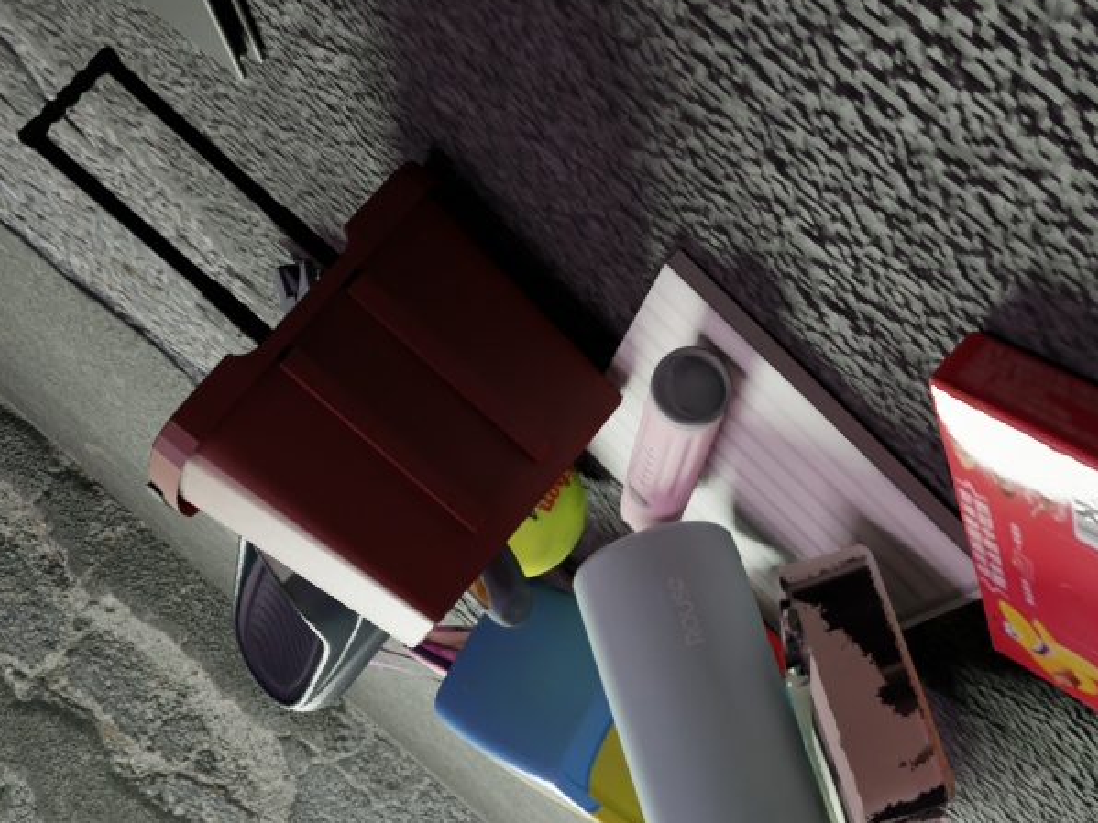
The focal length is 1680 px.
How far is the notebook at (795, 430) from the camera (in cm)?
61.2
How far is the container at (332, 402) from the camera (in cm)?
61.0
